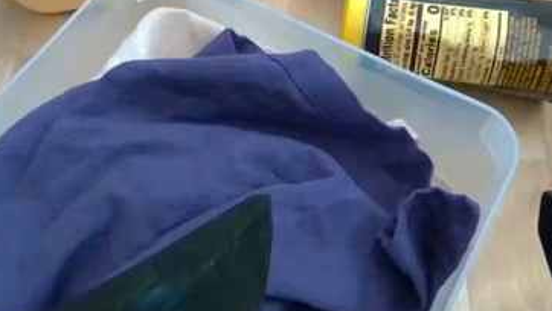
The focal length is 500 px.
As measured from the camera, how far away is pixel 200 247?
83mm

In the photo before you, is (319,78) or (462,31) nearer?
(319,78)

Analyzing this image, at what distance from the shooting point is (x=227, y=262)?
8.4 cm

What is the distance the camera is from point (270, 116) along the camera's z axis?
0.188 metres

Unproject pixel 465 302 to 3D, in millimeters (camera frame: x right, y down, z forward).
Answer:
(84, 65, 212)

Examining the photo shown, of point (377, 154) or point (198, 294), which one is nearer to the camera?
point (198, 294)

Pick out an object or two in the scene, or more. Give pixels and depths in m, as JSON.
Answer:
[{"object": "purple cloth", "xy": [189, 198], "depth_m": 0.169}]

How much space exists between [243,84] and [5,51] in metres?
0.185

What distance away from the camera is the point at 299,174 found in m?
0.178

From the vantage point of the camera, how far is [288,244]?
6.30 inches

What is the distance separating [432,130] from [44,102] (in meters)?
0.151

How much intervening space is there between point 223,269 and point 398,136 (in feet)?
0.410

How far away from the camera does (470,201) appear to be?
162mm

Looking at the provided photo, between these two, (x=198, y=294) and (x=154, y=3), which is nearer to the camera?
(x=198, y=294)

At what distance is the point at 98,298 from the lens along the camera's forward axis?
69mm

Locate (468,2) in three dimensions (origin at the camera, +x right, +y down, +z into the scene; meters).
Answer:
(0.089, -0.071, 0.218)

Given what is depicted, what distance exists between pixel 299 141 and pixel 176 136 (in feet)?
0.146

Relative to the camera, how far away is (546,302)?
206 mm
